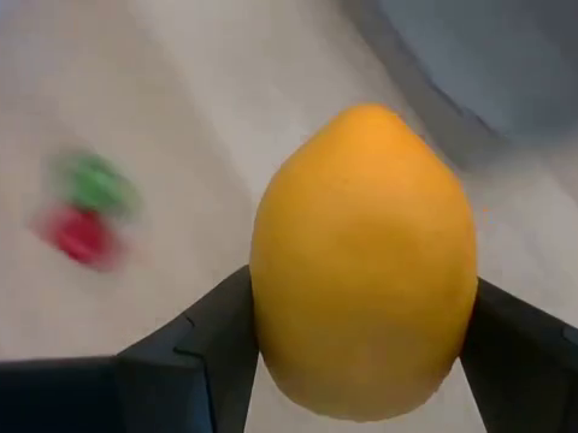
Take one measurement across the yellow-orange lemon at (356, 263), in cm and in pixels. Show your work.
Real size ≈ 4.8 cm
Edge pixels: (249, 267), (476, 259)
Size in pixels = sqrt((476 - 249)^2 + (267 - 259)^2) = 227 px
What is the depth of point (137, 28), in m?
0.25
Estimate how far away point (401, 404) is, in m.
0.08
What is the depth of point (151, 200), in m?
0.23
